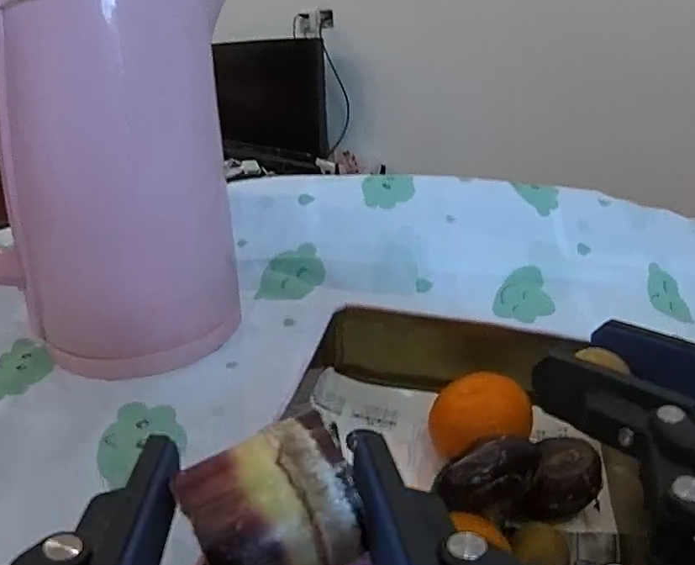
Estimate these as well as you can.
Q1. Depth of the pink kettle near [113, 165] from the viewer in centimetres? Digits only.
A1. 23

